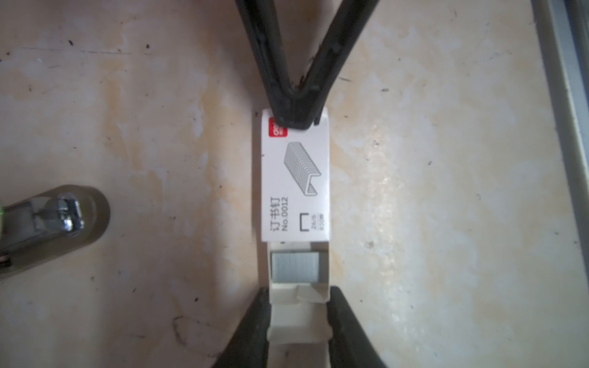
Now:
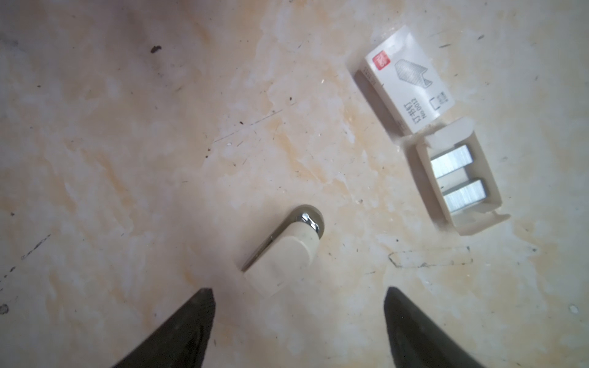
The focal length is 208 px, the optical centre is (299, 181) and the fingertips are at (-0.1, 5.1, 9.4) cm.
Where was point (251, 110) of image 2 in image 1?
[91, 35]
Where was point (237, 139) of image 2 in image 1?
[54, 60]
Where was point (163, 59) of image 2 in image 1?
out of view
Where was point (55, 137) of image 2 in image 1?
out of view
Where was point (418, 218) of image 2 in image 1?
[237, 278]
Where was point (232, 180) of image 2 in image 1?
[15, 106]
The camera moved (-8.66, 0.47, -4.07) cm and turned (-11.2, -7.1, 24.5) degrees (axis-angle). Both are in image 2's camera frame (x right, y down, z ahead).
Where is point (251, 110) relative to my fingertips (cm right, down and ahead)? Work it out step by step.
Same point in image 1: (91, 35)
Lens distortion: small
With the camera's turn undone = (91, 35) rotated by (11.2, 7.1, -24.5) degrees = (70, 91)
Disparity in x = 70 - 251 = -181 px
Pixels from centre = 70 - 299 = -229 px
Depth = (focal length · move right - pixels from centre · move ahead) / disparity = (208 · (-8.66) - (-229) · (-4.07)) / (-181) = (-1801.28 - 932.03) / (-181) = -2733.31 / (-181) = 15.1 cm
Right of the camera ≈ -3.5 cm
Down from the camera ≈ -4.8 cm
From the fingertips = (right, down, depth) - fingertips = (-3.5, -4.8, 15.1) - (-0.1, 5.1, 9.4) = (-3.4, -9.9, 5.7) cm
Between the fingers? no
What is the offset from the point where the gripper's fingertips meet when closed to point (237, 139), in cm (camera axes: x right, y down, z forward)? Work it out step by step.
Same point in image 1: (54, 60)
Lens distortion: small
With the camera's turn undone = (54, 60) rotated by (11.2, 7.1, -24.5) degrees = (59, 130)
Disparity in x = 59 - 237 = -178 px
Pixels from centre = 59 - 299 = -240 px
Depth = (focal length · move right - pixels from centre · move ahead) / disparity = (208 · (-8.66) - (-240) · (-4.07)) / (-178) = (-1801.28 - 976.8) / (-178) = -2778.08 / (-178) = 15.6 cm
Right of the camera ≈ -4.6 cm
Down from the camera ≈ -3.0 cm
From the fingertips = (right, down, depth) - fingertips = (-4.6, -3.0, 15.6) - (-0.1, 5.1, 9.4) = (-4.5, -8.1, 6.2) cm
Between the fingers? no
